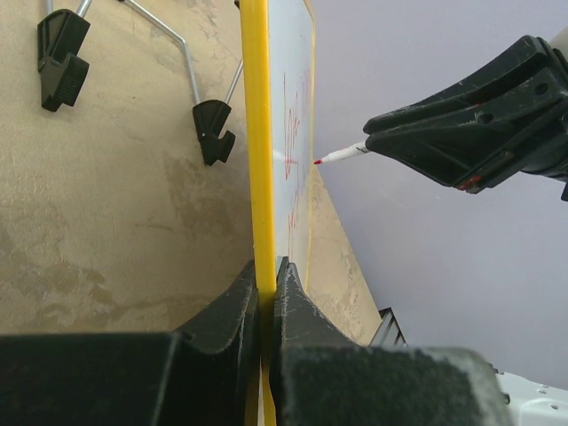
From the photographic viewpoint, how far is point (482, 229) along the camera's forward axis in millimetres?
579

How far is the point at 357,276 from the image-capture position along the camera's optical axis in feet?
1.965

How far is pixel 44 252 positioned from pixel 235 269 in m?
0.163

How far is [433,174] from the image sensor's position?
0.273 m

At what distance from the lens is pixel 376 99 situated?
2.060ft

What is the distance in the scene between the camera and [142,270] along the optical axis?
239mm

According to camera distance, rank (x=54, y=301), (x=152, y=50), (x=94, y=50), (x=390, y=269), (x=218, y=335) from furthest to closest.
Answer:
1. (x=390, y=269)
2. (x=152, y=50)
3. (x=94, y=50)
4. (x=54, y=301)
5. (x=218, y=335)

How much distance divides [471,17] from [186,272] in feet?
1.954

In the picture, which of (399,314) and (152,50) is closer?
(152,50)

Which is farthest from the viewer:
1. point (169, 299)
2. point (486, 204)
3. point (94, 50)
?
point (486, 204)

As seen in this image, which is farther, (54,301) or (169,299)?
(169,299)

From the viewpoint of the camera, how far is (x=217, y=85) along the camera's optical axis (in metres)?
0.443

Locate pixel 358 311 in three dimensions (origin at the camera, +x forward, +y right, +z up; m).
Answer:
(0.542, 0.107, -0.151)

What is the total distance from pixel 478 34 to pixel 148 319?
24.76 inches

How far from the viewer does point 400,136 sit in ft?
0.823

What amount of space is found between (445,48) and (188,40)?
0.418 meters

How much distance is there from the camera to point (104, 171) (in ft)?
0.804

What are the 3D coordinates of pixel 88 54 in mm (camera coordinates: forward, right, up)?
(277, -163, 131)

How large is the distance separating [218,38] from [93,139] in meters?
0.333

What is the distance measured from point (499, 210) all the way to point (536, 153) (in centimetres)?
37.7

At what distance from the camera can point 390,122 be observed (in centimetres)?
26.3

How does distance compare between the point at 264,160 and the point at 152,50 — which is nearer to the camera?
the point at 264,160

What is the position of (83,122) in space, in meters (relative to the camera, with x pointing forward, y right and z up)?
(0.247, -0.148, 0.067)
